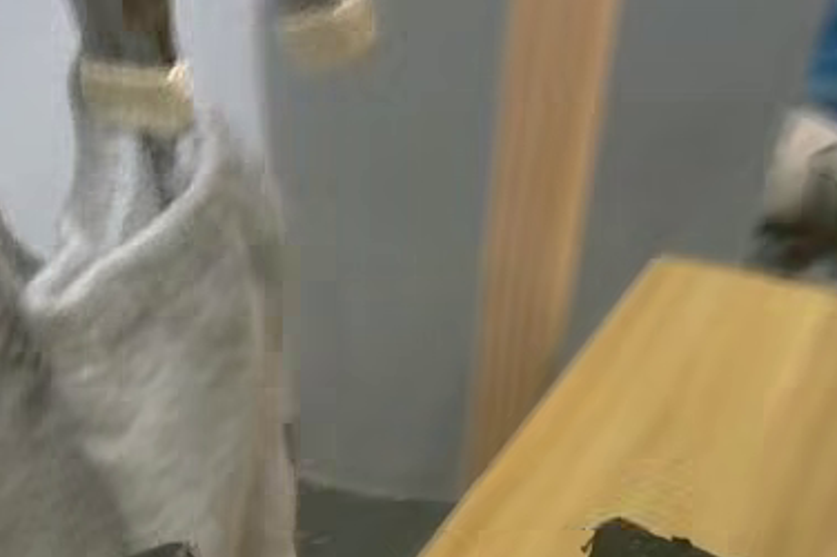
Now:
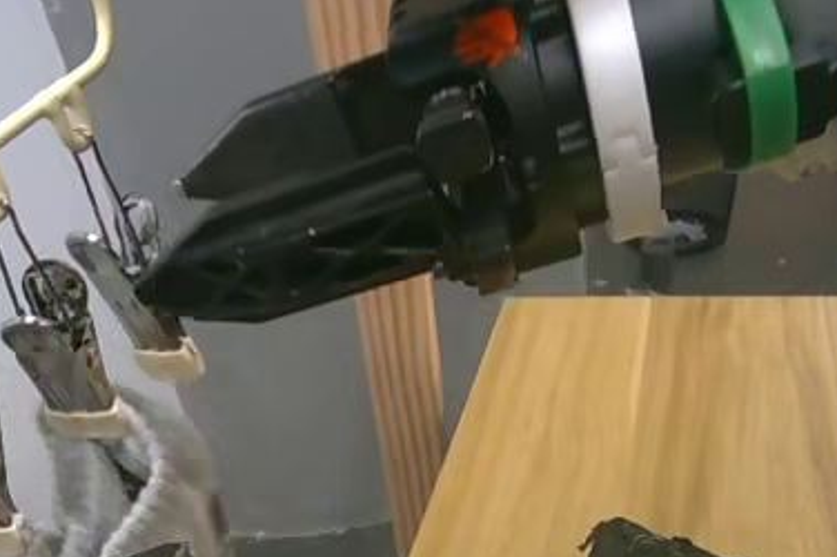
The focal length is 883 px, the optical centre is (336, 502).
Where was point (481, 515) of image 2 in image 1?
[571, 468]
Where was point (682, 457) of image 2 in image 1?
[828, 466]
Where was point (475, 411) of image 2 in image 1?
[593, 360]
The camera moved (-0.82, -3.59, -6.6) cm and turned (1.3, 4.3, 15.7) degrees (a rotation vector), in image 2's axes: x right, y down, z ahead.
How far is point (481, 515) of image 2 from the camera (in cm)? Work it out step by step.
In image 1: (571, 468)
Lens distortion: small
Without the rotation = (571, 468) rotated by (-1.3, -4.3, -15.7) degrees = (487, 436)
Disparity in y = 436 - 515 = -79 px
Pixels from centre = 436 - 502 = -66 px
Depth = (focal length * move down - pixels from centre * move ahead) / disparity = (883 * (-3.59) - (-66) * (-6.6)) / (-79) = (-3169.97 - 435.6) / (-79) = -3605.57 / (-79) = 45.6 cm
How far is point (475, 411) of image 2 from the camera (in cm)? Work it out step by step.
In image 1: (593, 360)
Lens distortion: small
Without the rotation = (593, 360) rotated by (-1.3, -4.3, -15.7) degrees = (479, 329)
Disparity in y = 329 - 411 = -82 px
Pixels from centre = 329 - 502 = -173 px
Depth = (focal length * move down - pixels from centre * move ahead) / disparity = (883 * (-3.59) - (-173) * (-6.6)) / (-82) = (-3169.97 - 1141.8) / (-82) = -4311.77 / (-82) = 52.6 cm
